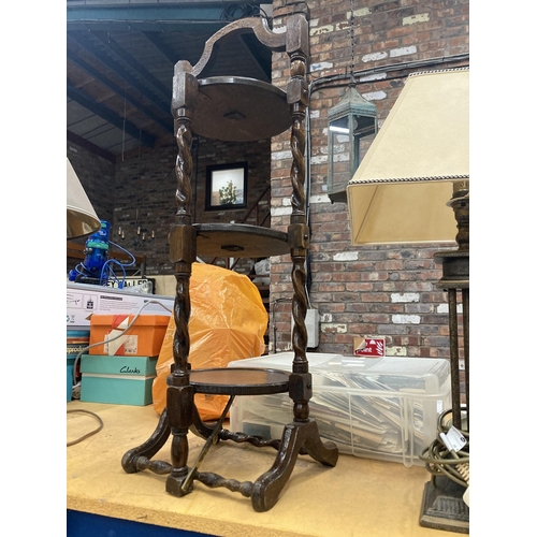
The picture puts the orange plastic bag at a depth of 5 ft.
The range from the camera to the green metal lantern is 8 ft.
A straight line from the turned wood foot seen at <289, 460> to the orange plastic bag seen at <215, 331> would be 2 ft long.
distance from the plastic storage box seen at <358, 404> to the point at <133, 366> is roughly 2 ft
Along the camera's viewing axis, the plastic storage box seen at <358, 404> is 4 ft out.
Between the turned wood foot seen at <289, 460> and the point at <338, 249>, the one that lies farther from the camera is the point at <338, 249>.
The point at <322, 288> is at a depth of 9 ft.
